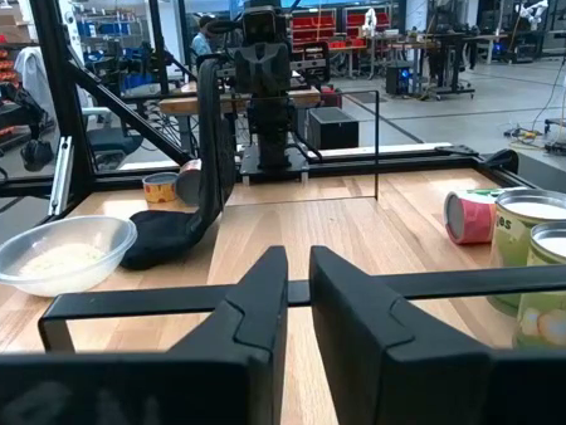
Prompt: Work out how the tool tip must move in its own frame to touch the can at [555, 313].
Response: right 19.3 cm, down 11.9 cm and forward 14.0 cm

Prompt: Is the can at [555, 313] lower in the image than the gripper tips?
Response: yep

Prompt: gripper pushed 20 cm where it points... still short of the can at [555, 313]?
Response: nope

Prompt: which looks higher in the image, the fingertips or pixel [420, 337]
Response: the fingertips

